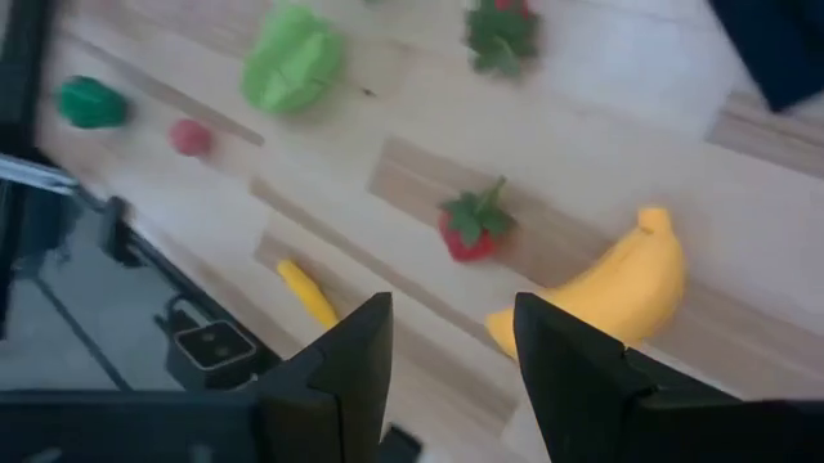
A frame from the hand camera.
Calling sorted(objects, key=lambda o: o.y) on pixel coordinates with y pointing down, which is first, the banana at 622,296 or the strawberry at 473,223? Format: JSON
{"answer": "the strawberry"}

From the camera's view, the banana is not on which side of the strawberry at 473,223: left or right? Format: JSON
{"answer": "left"}

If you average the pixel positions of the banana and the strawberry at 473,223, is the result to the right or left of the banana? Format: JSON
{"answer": "left"}

